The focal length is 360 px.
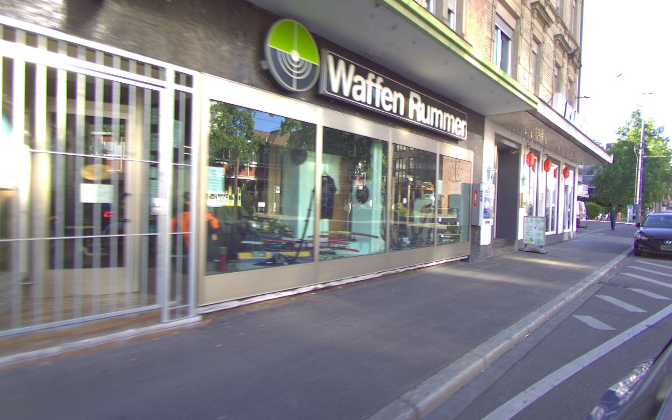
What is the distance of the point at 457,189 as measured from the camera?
9455 mm

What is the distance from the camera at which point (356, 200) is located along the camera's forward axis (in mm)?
6856

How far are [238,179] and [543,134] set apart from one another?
991cm

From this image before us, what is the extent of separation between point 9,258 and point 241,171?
6.14 metres

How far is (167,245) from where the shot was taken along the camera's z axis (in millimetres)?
3777

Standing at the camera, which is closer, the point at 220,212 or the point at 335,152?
the point at 220,212

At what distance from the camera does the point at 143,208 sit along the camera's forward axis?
365 centimetres

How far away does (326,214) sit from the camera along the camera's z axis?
21.8ft

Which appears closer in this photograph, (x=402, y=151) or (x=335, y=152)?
(x=335, y=152)

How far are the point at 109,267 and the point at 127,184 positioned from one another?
969 millimetres

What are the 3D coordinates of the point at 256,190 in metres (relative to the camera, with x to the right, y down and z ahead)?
(-1.43, -0.35, 6.55)

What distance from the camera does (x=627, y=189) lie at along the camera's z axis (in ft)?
176

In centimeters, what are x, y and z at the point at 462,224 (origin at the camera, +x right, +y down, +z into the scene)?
(315, 35, 923)

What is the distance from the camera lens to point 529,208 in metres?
12.5

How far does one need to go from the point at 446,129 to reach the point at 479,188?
2017 mm

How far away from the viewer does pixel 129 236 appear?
11.5 ft

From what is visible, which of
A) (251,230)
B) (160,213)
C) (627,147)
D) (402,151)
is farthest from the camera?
(627,147)

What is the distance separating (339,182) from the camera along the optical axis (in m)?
6.87

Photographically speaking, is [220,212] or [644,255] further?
[644,255]

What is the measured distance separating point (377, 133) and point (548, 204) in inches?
436

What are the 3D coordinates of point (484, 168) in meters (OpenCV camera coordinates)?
(3.90, -1.05, 9.68)

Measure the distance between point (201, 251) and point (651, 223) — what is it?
51.0 feet

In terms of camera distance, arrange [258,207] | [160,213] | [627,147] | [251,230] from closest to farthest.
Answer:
[160,213] → [251,230] → [258,207] → [627,147]
